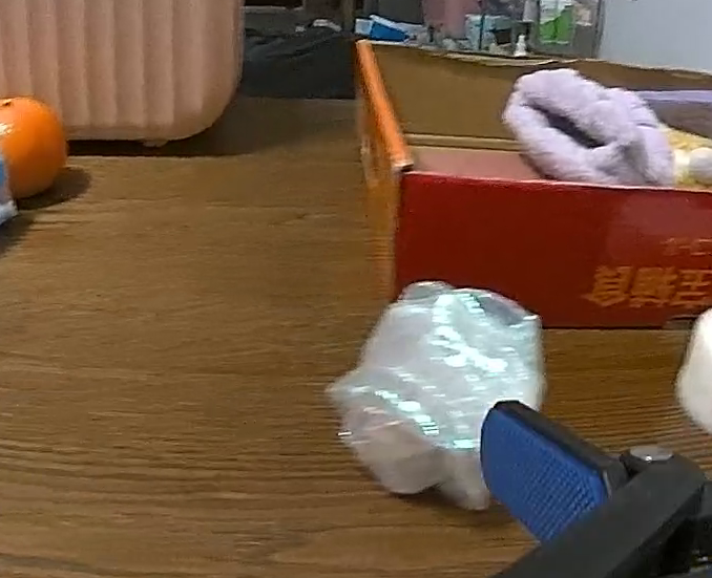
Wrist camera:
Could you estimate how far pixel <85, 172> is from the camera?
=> 45.5 cm
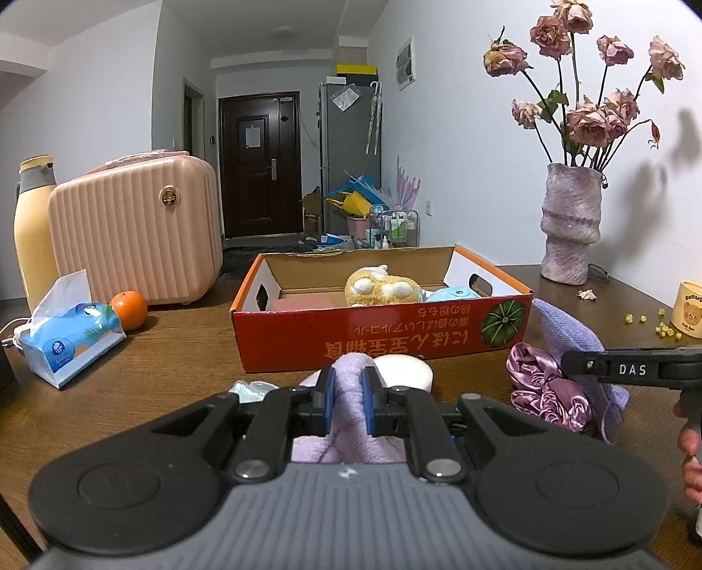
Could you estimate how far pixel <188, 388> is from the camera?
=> 29.7 cm
